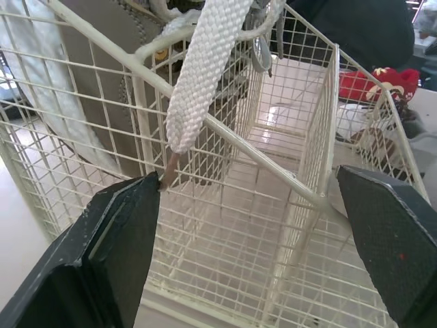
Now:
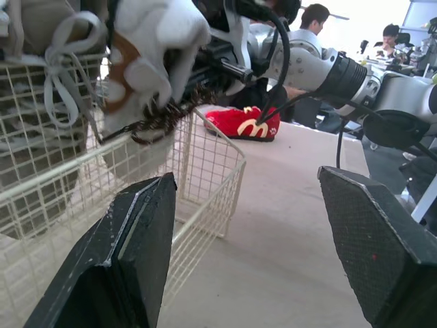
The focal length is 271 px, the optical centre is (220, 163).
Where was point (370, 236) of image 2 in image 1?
on the gripper
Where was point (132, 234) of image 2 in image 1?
on the gripper
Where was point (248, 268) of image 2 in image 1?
hidden
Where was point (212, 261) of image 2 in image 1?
hidden
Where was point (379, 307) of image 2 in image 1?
on the gripper
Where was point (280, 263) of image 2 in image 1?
out of view
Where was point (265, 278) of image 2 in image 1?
out of view
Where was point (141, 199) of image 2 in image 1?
on the gripper
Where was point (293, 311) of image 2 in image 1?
out of view
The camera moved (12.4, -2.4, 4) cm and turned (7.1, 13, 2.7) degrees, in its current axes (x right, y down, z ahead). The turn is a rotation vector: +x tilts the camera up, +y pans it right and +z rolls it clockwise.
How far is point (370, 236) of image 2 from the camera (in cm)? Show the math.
In image 1: it moves with the camera, so can't triangulate
Estimated depth ~ 7.0 cm
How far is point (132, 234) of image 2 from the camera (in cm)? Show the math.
In image 1: it moves with the camera, so can't triangulate
Estimated depth ~ 6.3 cm
